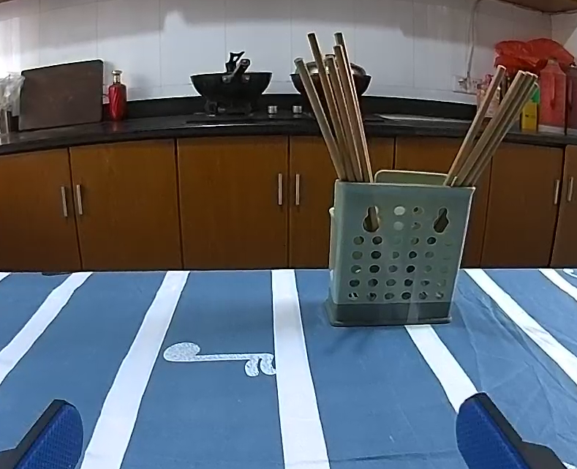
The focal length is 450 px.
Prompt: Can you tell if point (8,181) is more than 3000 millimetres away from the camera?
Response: No

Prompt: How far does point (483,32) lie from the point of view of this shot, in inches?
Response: The depth is 81.1 inches.

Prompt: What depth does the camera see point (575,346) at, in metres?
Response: That's 0.394 metres.

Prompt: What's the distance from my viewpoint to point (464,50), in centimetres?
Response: Somewhere near 207.5 centimetres.

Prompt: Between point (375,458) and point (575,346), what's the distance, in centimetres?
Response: Close to 27.8 centimetres.

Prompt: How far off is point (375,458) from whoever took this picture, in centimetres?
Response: 26.6 centimetres from the camera.

